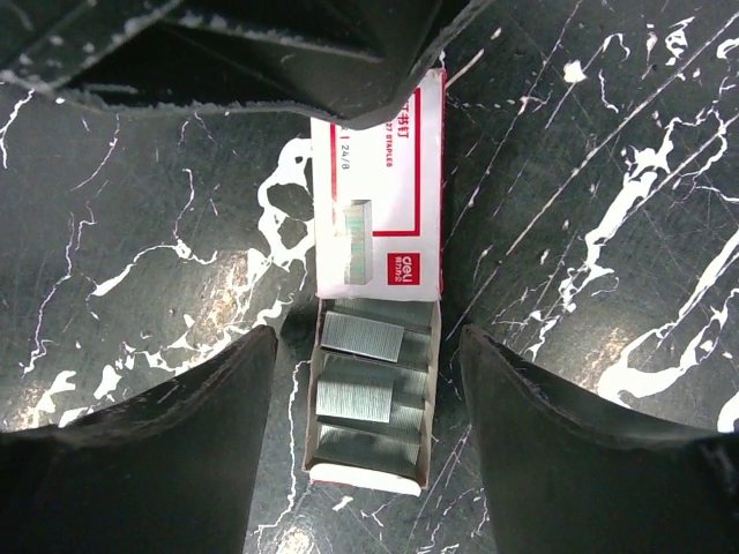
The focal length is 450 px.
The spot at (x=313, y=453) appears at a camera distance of 15.6 cm.
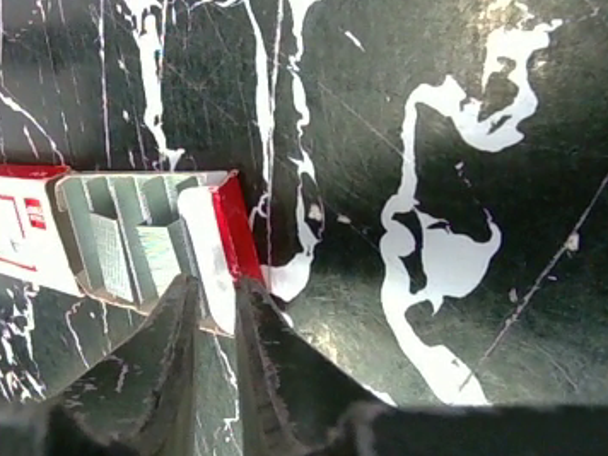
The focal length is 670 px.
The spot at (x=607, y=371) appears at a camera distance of 11.7 cm.
